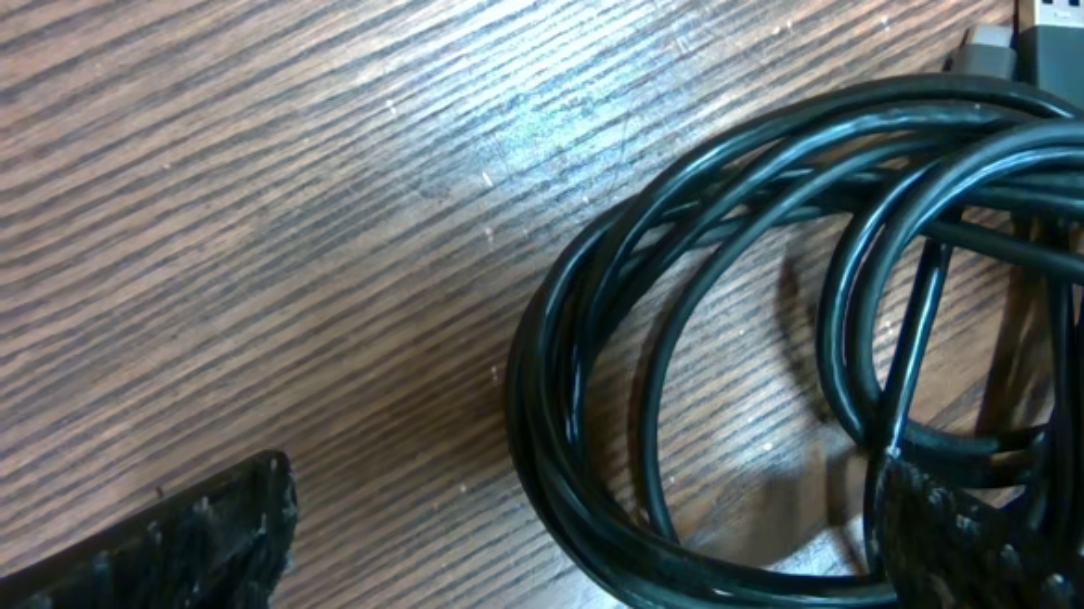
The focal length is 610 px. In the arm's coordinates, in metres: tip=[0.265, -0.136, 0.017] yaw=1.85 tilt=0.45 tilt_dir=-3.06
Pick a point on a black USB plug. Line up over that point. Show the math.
Black USB plug: at (1058, 41)
Where the gripper would land: (585, 469)
Gap right in the image ≈ 0.097 m
Gap up in the image ≈ 0.083 m
Image right, in the arm's axes = (cos(yaw), sin(yaw)) = (cos(1.85), sin(1.85)) = (-0.276, 0.961)
Image up, in the arm's axes = (-sin(yaw), cos(yaw)) = (-0.961, -0.276)
Move = gap right × image right + gap up × image up = 0.097 × (-0.276, 0.961) + 0.083 × (-0.961, -0.276) = (-0.107, 0.070) m
New position = tip + move = (0.265, -0.136) + (-0.107, 0.070) = (0.158, -0.066) m
Distance to move = √((-0.107)² + 0.070²) = 0.128 m
Lined up already (within 0.02 m)? 0.128 ≥ 0.02, so no
